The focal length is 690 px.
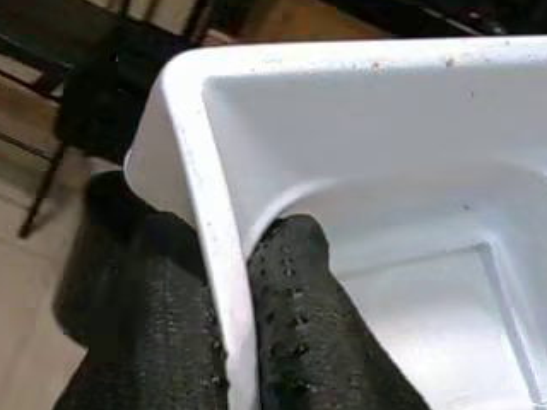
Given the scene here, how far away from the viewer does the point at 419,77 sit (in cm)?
10.3

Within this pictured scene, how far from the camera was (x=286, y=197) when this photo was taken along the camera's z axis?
0.106m

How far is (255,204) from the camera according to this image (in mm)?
102

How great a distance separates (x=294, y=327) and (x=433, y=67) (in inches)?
2.03

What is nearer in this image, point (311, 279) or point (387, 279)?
point (311, 279)

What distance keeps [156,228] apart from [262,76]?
0.084 feet

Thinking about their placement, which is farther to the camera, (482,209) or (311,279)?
(482,209)

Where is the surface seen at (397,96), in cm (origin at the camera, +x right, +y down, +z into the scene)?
(1.8, -1.6, 10.4)

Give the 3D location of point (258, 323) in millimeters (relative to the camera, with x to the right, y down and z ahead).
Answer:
(-2, 12, 72)

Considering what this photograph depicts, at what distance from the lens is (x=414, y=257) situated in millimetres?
130

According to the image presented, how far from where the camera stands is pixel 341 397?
63 millimetres

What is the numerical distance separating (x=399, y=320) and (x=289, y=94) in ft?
0.164

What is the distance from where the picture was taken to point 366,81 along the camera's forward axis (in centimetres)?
10.0

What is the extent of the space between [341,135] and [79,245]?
1010 mm

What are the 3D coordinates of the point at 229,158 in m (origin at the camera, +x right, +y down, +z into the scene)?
(-0.006, -0.006, 0.096)

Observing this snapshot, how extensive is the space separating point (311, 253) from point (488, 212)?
6.2cm

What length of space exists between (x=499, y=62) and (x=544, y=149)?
25mm

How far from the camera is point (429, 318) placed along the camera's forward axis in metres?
0.127

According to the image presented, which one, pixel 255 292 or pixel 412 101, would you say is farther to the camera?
pixel 412 101

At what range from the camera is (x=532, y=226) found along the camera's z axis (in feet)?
0.430

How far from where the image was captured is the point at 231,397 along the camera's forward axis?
69 mm
